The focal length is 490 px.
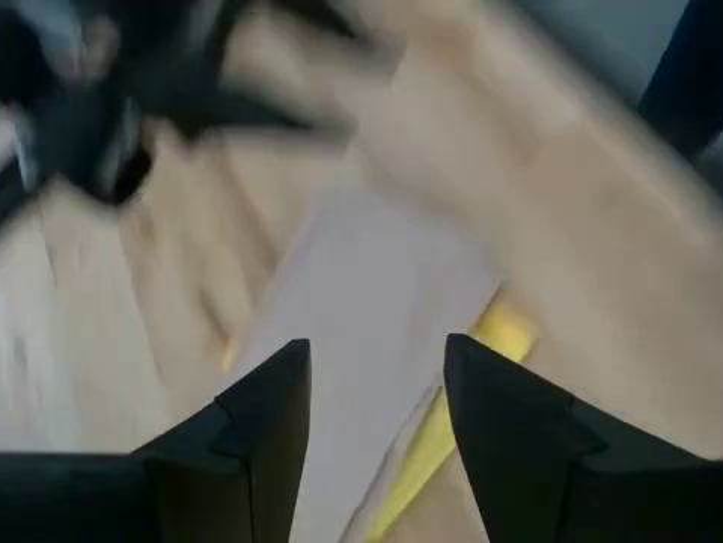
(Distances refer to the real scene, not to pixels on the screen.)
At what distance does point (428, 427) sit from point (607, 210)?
16.4 centimetres

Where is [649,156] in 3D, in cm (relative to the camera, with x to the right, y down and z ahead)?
(16.6, -6.6, 28.8)

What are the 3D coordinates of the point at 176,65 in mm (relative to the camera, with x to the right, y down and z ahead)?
(-80, -88, 206)

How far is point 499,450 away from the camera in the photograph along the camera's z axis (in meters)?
0.08

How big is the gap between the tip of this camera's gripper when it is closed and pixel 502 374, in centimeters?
3.2

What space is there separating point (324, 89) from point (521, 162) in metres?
0.18

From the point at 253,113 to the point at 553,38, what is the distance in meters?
0.23

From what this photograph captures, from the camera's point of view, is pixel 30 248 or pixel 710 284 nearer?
pixel 710 284

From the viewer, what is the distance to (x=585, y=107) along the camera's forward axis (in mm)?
312

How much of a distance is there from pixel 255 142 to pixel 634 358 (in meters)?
0.32

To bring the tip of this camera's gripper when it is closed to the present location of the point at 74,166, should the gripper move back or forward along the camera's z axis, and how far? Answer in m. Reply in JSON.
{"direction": "forward", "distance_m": 0.080}

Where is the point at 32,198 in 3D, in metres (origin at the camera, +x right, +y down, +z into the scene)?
(-0.365, -0.081, 0.521)

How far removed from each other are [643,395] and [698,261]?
0.08 meters

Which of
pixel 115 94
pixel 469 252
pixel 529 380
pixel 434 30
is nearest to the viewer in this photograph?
pixel 529 380

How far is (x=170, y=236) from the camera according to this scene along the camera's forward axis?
42.4cm

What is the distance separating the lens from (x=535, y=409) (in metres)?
0.07

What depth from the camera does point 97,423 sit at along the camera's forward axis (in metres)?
0.39

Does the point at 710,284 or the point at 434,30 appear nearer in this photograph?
the point at 710,284

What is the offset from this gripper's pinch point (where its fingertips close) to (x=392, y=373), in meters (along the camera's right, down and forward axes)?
(0.014, 0.044, 0.199)

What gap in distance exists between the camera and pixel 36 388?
1.423ft

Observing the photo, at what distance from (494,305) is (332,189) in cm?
15.0

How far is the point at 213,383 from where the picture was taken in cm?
35.9

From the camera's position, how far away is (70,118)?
0.630ft

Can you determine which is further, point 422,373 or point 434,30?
point 434,30

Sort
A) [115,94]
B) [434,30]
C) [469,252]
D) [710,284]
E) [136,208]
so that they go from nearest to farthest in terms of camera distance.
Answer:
1. [115,94]
2. [710,284]
3. [469,252]
4. [434,30]
5. [136,208]

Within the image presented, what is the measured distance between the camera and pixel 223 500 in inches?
1.81

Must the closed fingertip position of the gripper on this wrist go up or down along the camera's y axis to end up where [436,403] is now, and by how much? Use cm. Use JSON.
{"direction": "down", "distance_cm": 5.8}
